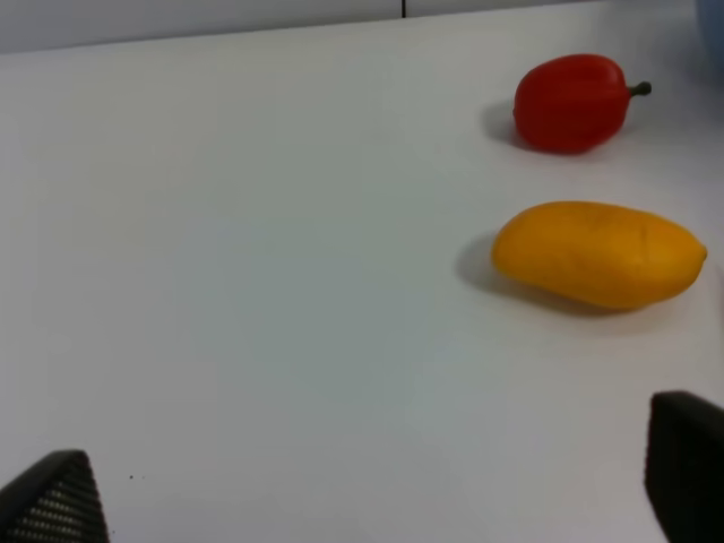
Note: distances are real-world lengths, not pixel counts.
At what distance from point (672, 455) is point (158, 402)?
0.342 metres

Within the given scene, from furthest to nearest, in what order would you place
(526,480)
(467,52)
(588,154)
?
(467,52) → (588,154) → (526,480)

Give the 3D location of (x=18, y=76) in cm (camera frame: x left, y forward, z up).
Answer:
(31.6, 64.2, 17.7)

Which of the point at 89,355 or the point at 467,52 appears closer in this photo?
the point at 89,355

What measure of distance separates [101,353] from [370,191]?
217 millimetres

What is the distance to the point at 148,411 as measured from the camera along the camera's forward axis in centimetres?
40.1

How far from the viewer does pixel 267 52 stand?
644 millimetres

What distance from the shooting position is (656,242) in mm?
395

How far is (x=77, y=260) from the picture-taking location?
483 mm

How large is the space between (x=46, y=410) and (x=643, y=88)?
0.460 meters

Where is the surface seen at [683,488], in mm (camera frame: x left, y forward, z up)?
(-50, 108, -34)

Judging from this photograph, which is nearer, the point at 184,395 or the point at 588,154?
the point at 184,395

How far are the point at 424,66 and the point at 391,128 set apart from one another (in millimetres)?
91

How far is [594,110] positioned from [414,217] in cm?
14.6

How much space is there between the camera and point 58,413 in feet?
1.327

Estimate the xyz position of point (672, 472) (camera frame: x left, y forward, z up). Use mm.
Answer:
(-50, 111, -33)

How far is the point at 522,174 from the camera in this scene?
1.689 feet

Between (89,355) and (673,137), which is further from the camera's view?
(673,137)

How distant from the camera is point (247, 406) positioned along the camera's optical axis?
399 millimetres

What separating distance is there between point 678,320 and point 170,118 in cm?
42.1

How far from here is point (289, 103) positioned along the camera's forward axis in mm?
590

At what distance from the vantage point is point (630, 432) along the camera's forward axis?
375 millimetres

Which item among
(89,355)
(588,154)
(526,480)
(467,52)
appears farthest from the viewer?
(467,52)
